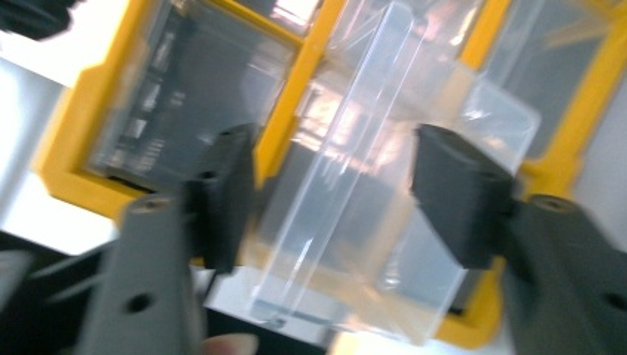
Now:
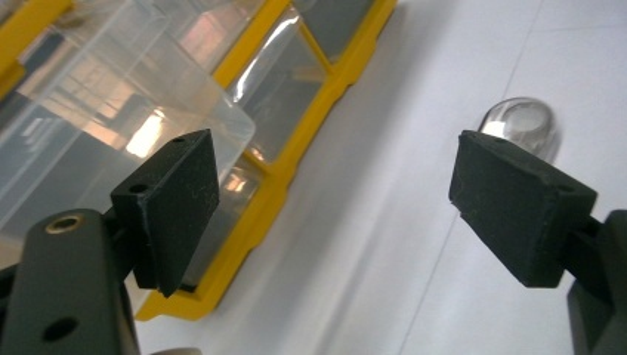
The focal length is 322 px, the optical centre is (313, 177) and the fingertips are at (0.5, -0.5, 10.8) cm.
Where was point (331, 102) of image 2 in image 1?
[626, 58]
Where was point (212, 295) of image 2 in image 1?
[487, 323]
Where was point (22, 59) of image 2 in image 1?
[296, 115]
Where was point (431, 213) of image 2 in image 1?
out of view
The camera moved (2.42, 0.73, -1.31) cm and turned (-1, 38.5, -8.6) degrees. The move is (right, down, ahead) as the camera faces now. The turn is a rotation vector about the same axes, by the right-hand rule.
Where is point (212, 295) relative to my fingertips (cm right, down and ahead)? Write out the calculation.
In image 1: (487, 323)
Lens distortion: small, but the parallax is too slight for a reliable depth
Depth: about 26.3 cm
Right of the camera = (x - centre x) * depth / focal length = (212 - 313) * 26.3 / 322 = -8.2 cm
Down from the camera = (y - centre y) * depth / focal length = (295 - 177) * 26.3 / 322 = 9.6 cm
From the fingertips = (right, down, depth) - fingertips = (-8.2, 9.6, 26.3) - (0.5, -0.5, 10.8) = (-8.7, 10.1, 15.5) cm
Between the fingers? no
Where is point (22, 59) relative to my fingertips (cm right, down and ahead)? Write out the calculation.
In image 1: (296, 115)
Lens distortion: small, but the parallax is too slight for a reliable depth
Depth: about 15.9 cm
Right of the camera = (x - centre x) * depth / focal length = (22 - 313) * 15.9 / 322 = -14.4 cm
Down from the camera = (y - centre y) * depth / focal length = (59 - 177) * 15.9 / 322 = -5.8 cm
From the fingertips = (right, down, depth) - fingertips = (-14.4, -5.8, 15.9) - (0.5, -0.5, 10.8) = (-14.9, -5.3, 5.1) cm
Between the fingers? no
